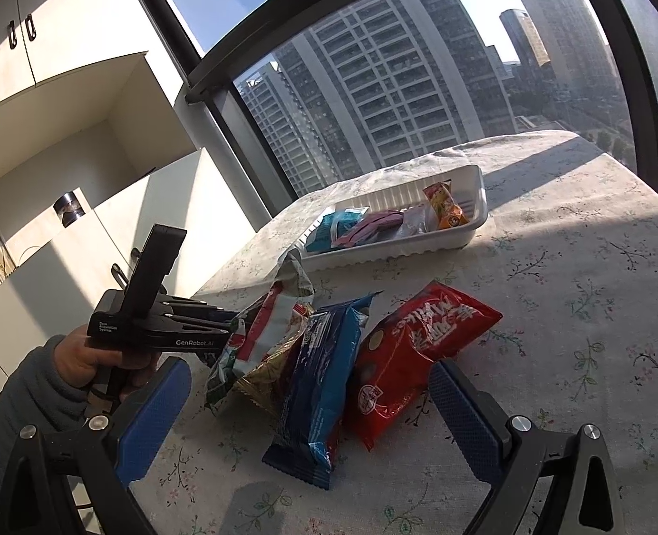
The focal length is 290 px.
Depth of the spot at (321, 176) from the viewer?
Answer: 88.6cm
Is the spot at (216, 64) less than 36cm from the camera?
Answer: No
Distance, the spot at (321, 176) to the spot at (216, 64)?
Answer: 48.1cm
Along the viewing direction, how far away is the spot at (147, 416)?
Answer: 6.8cm
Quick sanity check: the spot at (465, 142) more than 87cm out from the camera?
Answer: No
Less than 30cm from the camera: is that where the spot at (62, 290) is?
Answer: No
